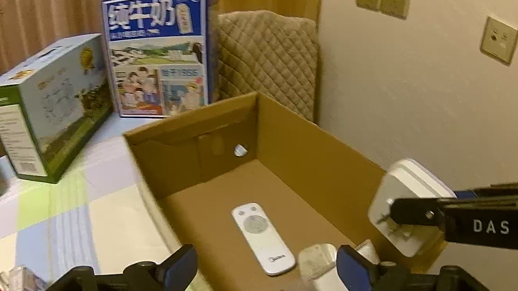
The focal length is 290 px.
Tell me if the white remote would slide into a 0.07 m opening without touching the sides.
yes

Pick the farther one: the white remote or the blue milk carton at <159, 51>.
Probably the blue milk carton.

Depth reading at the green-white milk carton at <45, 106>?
Somewhere near 0.380 m.

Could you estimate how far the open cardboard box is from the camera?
Its depth is about 0.384 m.

